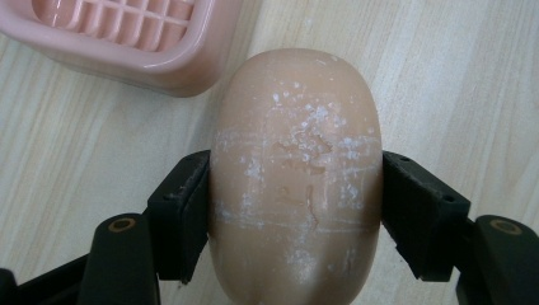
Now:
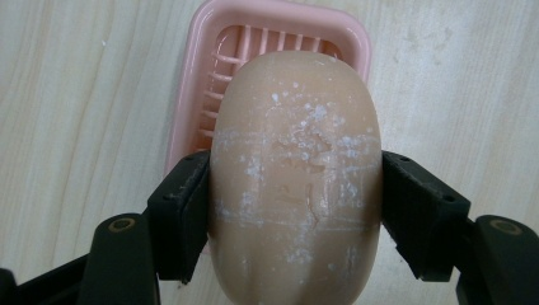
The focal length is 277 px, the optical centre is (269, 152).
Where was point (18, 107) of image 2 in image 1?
out of view
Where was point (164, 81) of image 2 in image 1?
out of view
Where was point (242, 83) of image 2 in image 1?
moved
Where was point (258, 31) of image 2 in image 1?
out of view
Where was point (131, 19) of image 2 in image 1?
out of view
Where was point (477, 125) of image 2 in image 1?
out of view
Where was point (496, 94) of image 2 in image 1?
out of view
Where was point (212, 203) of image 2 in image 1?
on the gripper
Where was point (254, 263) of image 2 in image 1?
moved
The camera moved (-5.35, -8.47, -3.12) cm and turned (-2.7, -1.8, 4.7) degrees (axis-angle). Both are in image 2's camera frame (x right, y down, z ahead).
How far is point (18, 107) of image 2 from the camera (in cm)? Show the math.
Same point in image 1: out of view, so can't triangulate
Depth ≈ 16.0 cm
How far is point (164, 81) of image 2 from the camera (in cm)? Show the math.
Same point in image 1: out of view, so can't triangulate
Depth ≈ 15.8 cm
